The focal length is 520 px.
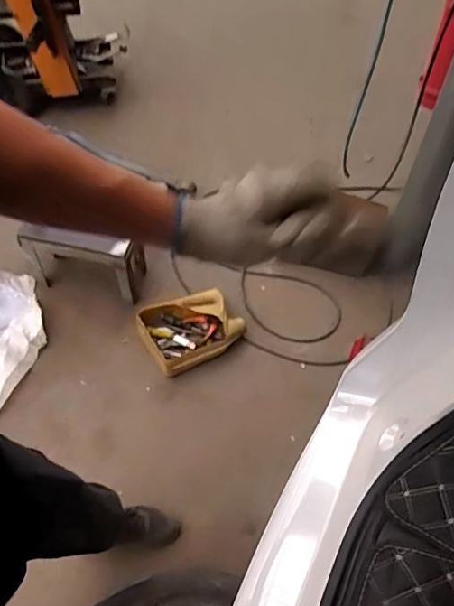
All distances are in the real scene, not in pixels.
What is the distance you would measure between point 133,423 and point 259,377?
0.39 metres

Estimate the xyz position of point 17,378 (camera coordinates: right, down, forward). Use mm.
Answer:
(-624, 235, 1521)

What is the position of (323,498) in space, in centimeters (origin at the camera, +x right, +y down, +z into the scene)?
(18.4, 37.4, 92.4)

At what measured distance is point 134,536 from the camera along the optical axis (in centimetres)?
114.8

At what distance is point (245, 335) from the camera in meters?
1.60

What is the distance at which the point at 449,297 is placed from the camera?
0.61 meters

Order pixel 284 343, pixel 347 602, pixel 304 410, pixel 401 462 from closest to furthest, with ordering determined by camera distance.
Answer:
1. pixel 347 602
2. pixel 401 462
3. pixel 304 410
4. pixel 284 343

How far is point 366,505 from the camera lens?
0.52 metres

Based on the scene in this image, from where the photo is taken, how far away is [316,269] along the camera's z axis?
1.80 meters

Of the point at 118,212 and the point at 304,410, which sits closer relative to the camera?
the point at 118,212

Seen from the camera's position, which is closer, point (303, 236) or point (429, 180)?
point (303, 236)

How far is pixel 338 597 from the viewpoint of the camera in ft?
1.53

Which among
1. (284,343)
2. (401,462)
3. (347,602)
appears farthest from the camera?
(284,343)

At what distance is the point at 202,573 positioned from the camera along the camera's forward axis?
0.98 metres

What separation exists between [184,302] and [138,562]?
30.48 inches

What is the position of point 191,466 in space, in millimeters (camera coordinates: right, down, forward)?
(-99, 453, 1355)

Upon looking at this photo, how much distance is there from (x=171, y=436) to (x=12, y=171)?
1061mm

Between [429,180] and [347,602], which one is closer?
[347,602]

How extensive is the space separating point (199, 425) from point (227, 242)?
3.362 ft

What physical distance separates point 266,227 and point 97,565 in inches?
39.57

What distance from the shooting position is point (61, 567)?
3.674 feet

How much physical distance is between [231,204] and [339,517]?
67.0 centimetres

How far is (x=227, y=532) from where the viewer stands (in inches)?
47.71
